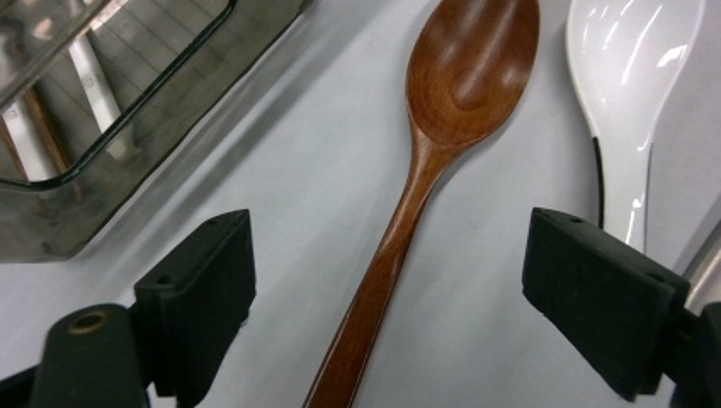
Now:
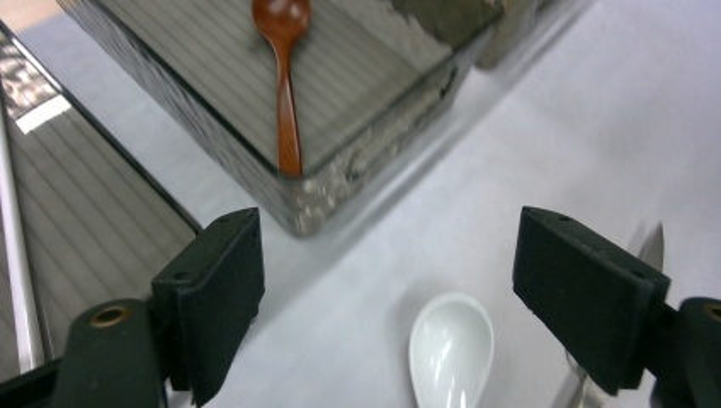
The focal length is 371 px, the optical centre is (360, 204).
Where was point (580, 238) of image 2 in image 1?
on the gripper
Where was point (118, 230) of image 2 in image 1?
out of view
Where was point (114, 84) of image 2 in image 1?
out of view
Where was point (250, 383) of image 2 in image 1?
[349, 99]
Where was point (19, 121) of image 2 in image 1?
out of view
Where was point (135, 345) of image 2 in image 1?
on the gripper
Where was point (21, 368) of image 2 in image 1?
[88, 95]
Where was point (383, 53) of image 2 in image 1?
out of view
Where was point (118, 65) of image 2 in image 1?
out of view
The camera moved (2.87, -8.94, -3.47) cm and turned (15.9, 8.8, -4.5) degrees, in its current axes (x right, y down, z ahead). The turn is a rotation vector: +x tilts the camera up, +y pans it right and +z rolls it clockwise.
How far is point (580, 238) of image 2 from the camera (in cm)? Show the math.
Match in image 1: it moves with the camera, so can't triangulate
Depth by eye: about 7.8 cm
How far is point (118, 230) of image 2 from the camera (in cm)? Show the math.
Match in image 1: out of view, so can't triangulate
Depth by eye: about 20.1 cm
